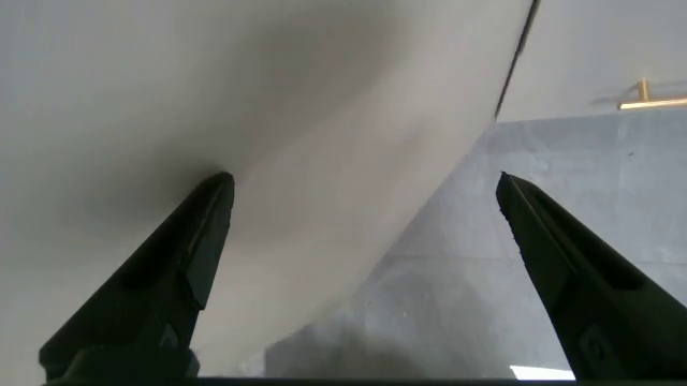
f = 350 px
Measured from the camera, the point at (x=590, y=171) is 58 centimetres away.
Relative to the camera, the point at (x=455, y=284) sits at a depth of 65 centimetres.
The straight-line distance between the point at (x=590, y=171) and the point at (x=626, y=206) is 8 centimetres.
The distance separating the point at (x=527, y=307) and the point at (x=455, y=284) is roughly 12 centimetres.
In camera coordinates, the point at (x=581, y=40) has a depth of 33 centimetres.
